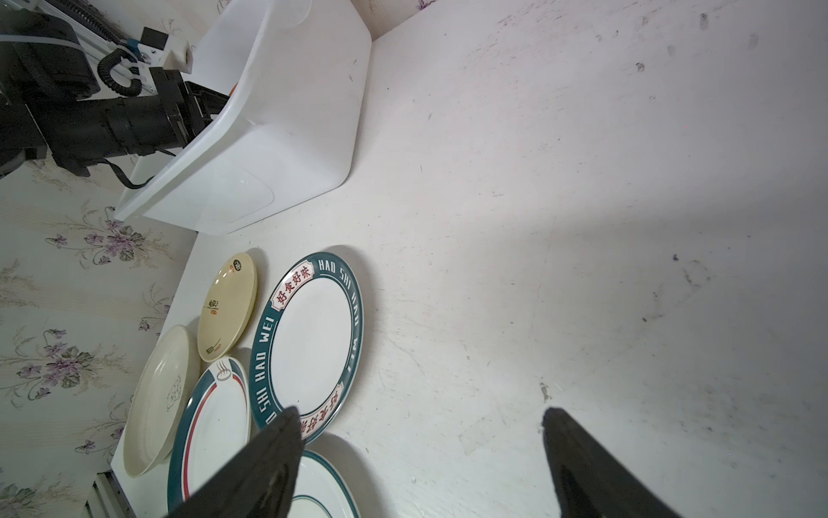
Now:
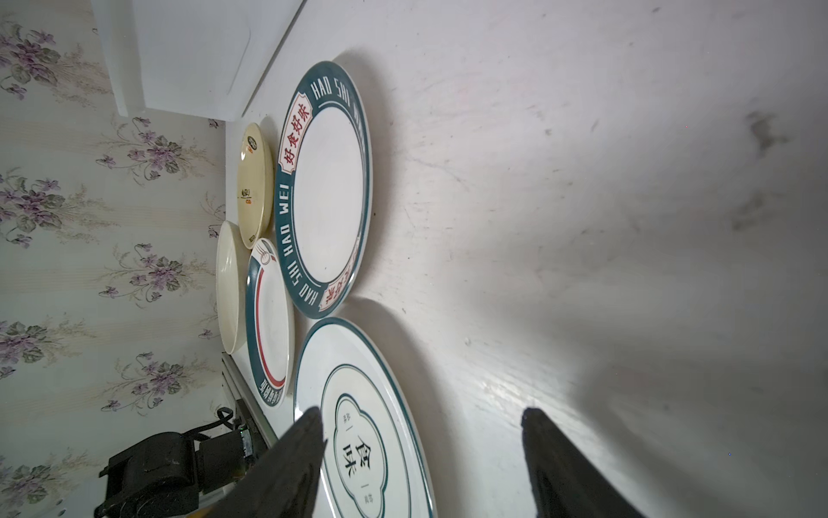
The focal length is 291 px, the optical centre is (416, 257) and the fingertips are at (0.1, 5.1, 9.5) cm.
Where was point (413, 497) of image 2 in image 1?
out of view
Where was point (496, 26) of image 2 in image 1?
[448, 288]
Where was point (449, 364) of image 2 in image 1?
[398, 498]
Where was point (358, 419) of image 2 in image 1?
out of view
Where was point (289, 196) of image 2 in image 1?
[272, 328]
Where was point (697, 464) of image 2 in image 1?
out of view
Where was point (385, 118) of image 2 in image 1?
[373, 305]
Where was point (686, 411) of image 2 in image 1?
out of view
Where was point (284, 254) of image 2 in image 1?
[255, 379]
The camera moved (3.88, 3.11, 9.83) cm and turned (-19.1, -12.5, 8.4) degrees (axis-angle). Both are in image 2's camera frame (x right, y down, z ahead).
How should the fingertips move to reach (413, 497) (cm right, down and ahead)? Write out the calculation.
Match in image 1: out of view, so can't triangulate
Depth ≈ 15.5 cm
Right of the camera ≈ -0.2 cm
Down from the camera ≈ 12.0 cm
From the fingertips = (right, down, depth) − fingertips = (-0.2, 12.0, 15.5) − (0.1, 5.1, 9.5) = (-0.3, 6.9, 6.0) cm
Between the fingers? no
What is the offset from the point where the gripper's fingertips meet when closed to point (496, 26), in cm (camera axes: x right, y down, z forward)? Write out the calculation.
Match in image 1: (448, 288)
Lens distortion: small, but non-square pixels can throw off triangulation
Depth ≈ 12.3 cm
Right of the camera ≈ 3.4 cm
Down from the camera ≈ -9.1 cm
From the fingertips = (right, down, depth) − fingertips = (3.4, -9.1, 12.3) − (0.1, 5.1, 9.5) = (3.3, -14.2, 2.8) cm
Between the fingers? no
